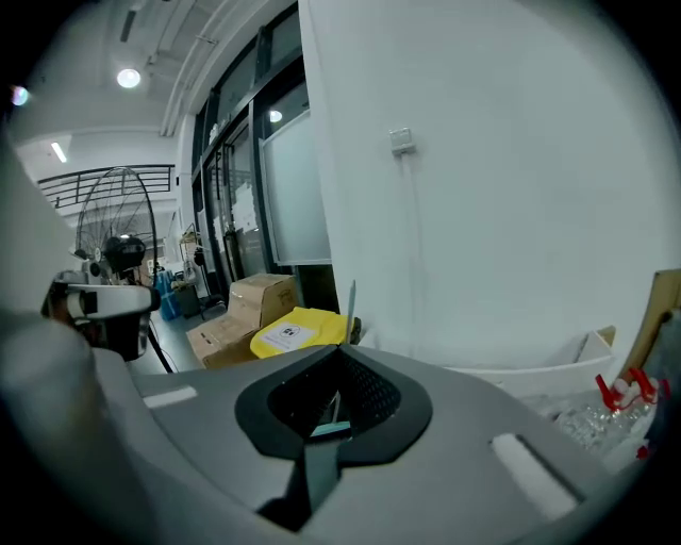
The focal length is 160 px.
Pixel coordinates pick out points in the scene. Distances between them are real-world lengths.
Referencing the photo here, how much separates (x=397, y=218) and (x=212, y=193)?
2.93 metres

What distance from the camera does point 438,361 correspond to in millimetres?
566

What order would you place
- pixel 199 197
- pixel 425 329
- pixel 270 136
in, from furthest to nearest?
pixel 199 197, pixel 270 136, pixel 425 329

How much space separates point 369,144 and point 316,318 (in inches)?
30.72

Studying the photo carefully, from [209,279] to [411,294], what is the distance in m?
3.49

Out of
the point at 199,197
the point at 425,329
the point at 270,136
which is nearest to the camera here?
the point at 425,329

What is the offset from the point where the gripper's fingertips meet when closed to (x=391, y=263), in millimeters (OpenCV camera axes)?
(193, -72, 489)

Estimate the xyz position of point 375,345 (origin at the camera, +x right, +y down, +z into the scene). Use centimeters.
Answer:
(15.6, 35.9, 70.5)

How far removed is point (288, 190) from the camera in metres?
1.24

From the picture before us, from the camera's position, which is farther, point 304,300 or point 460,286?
point 304,300

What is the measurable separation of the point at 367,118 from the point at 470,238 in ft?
1.92

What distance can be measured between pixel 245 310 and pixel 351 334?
75.5 centimetres

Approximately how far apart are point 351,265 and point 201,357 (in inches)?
34.26

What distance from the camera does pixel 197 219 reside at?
264.9 centimetres

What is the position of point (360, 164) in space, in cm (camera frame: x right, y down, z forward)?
(7.2, -40.4, 56.3)

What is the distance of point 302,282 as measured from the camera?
1.59 meters

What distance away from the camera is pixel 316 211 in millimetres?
1138

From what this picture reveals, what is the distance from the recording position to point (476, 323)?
0.47 metres

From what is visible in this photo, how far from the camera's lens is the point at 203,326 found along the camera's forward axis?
0.90 m

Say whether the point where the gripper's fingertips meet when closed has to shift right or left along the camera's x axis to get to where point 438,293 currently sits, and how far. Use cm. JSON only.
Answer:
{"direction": "right", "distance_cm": 35.4}

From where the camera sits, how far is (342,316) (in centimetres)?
75.1

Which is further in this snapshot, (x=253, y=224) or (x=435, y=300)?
(x=253, y=224)

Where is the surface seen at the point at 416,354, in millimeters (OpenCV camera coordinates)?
(324, 374, 615)

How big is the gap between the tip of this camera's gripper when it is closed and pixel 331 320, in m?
0.64

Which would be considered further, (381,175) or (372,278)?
(372,278)

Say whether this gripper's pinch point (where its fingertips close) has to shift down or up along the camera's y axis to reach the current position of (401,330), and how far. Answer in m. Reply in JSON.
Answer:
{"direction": "down", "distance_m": 0.206}

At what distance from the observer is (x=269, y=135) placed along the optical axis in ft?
4.24
